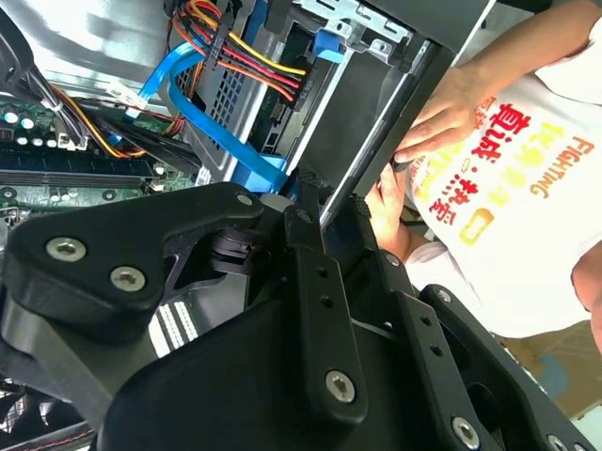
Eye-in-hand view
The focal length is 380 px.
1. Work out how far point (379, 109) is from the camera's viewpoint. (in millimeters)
237 mm
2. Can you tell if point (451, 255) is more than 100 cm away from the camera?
no
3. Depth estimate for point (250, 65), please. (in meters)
0.179 m
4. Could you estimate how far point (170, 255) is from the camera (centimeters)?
8.5 cm
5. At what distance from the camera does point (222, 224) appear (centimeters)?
9.9 cm
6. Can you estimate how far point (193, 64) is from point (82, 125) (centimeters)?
8.2 cm
